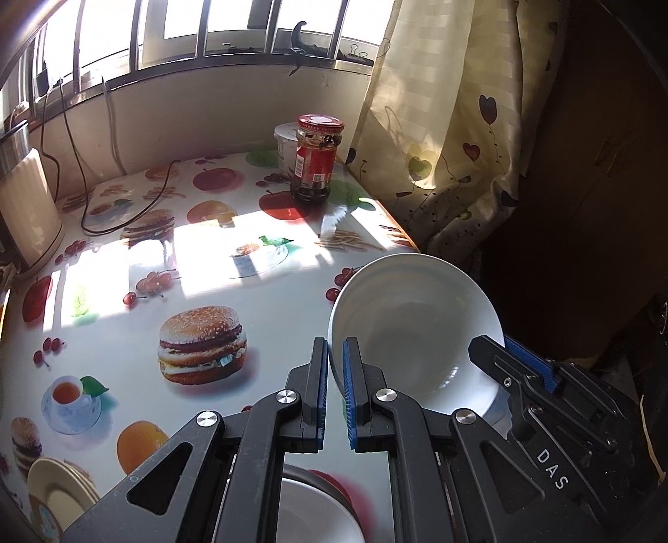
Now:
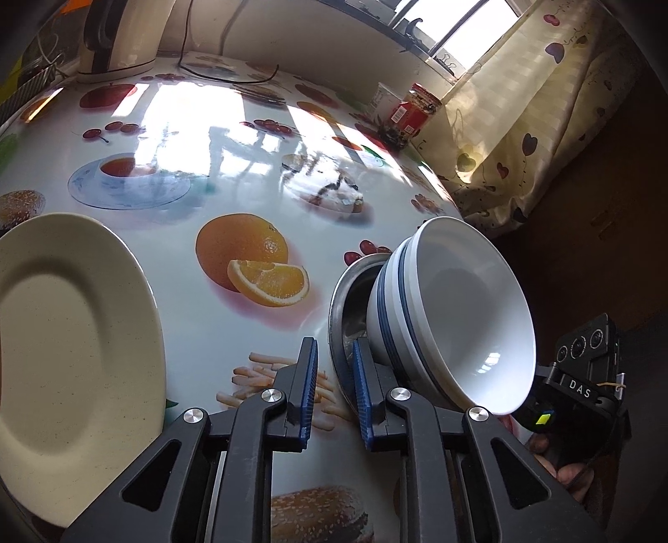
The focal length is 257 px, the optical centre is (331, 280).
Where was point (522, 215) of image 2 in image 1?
[511, 199]
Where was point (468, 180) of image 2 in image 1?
[431, 185]
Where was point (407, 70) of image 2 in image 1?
[314, 87]
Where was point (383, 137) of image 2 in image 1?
[296, 198]
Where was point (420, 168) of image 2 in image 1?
[354, 214]
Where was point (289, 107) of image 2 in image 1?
[176, 231]
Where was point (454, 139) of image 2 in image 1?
[396, 144]
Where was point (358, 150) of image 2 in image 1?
[252, 252]
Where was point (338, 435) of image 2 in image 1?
out of view
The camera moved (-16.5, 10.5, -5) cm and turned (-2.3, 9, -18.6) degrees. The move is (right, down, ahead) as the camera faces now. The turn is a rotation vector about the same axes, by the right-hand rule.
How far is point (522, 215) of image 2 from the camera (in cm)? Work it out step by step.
In image 1: (511, 199)
Lens distortion: too large to triangulate
Depth by eye ≈ 55.0 cm
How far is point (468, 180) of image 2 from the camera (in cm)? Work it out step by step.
In image 1: (431, 185)
Lens distortion: too large to triangulate
Depth by eye ≈ 55.5 cm
